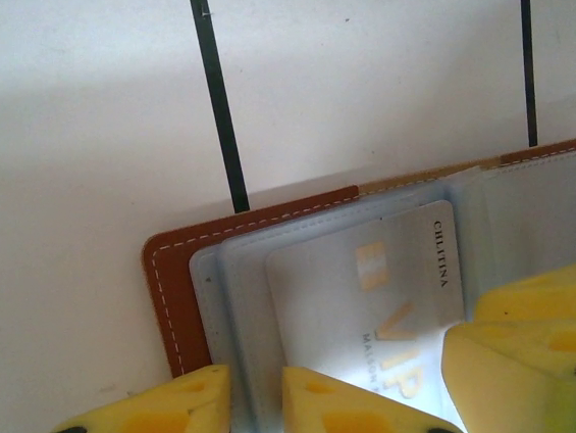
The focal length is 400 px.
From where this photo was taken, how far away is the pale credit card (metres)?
about 0.098 m
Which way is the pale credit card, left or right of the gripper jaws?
right
